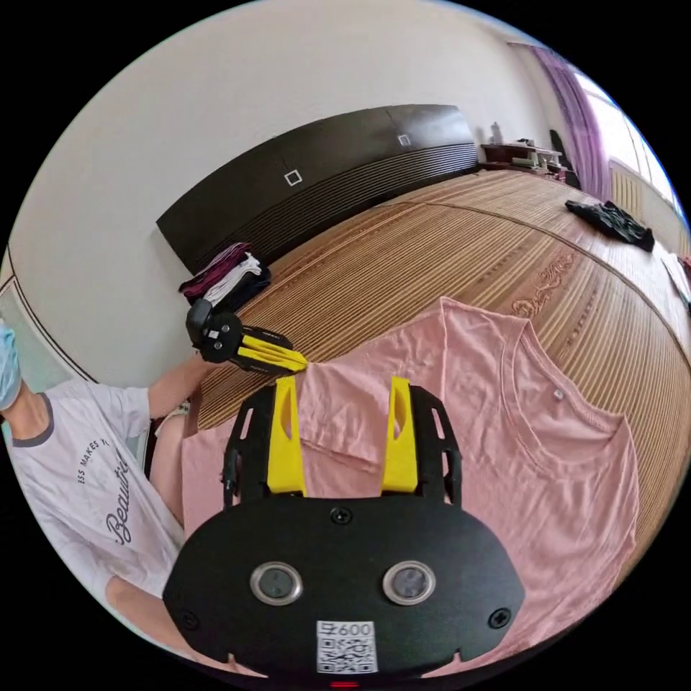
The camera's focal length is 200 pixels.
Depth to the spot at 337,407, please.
30.1 cm.

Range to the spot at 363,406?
28.7 cm.

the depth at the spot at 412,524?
4.1 cm.

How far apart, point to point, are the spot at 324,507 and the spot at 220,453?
41.3 cm.

